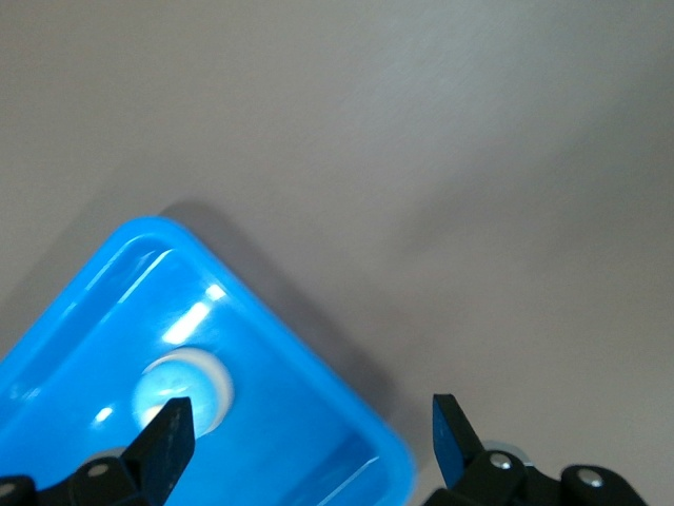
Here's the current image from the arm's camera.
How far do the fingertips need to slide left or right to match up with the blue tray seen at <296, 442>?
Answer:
Around 20 mm left.
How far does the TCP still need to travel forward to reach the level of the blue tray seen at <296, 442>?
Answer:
Around 129 mm forward.
